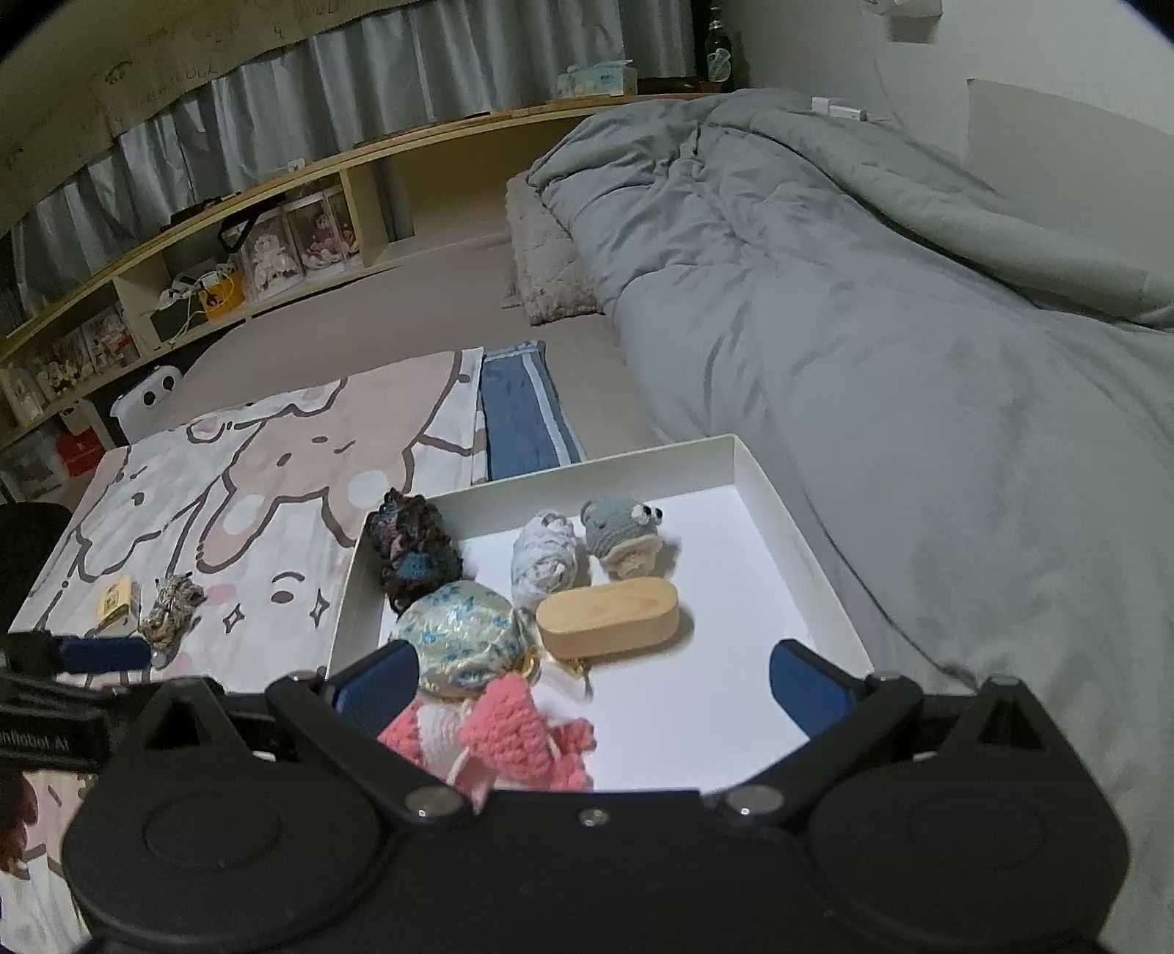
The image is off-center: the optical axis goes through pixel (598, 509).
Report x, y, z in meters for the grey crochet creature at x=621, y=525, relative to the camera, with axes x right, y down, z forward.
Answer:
(0.016, 0.012, 0.375)
